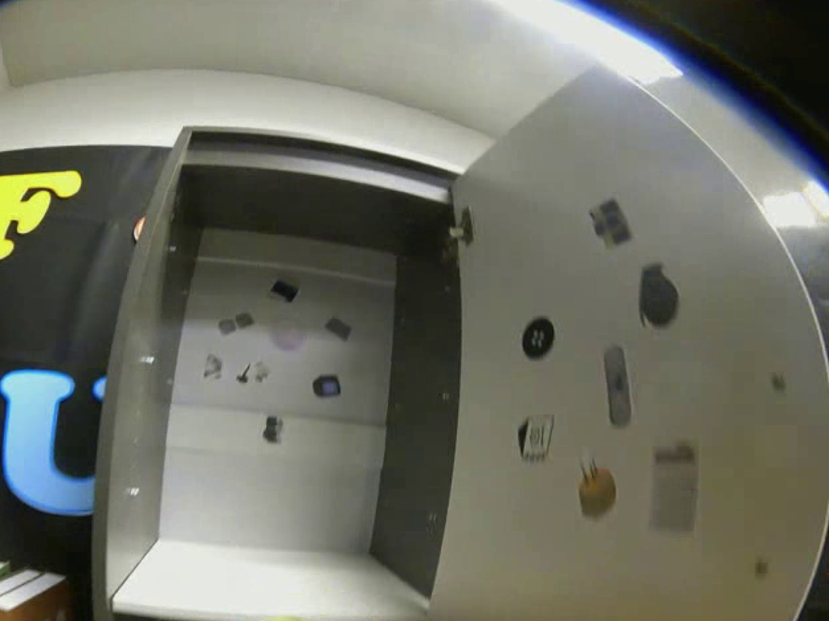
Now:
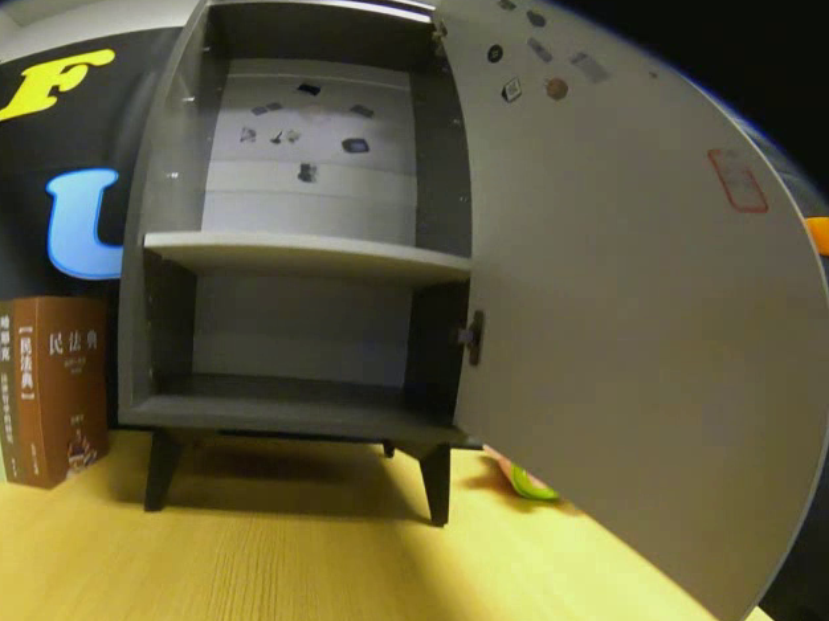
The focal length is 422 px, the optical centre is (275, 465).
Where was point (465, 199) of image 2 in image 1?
[436, 516]
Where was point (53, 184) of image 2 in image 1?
[7, 383]
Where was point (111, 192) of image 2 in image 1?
[68, 408]
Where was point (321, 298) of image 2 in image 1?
hidden
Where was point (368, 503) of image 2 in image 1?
out of view
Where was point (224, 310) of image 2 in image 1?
hidden
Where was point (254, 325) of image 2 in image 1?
hidden
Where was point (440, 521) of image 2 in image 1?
out of view
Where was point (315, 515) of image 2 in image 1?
out of view
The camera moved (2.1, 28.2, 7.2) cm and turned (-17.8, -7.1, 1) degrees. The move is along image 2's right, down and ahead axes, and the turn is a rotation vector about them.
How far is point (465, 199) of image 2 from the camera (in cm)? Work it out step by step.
In image 1: (436, 516)
Lens distortion: too large to triangulate
Depth by eye ~ 37.2 cm
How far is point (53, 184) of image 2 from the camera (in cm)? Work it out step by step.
In image 1: (7, 383)
Lens distortion: too large to triangulate
Depth by eye ~ 60.5 cm
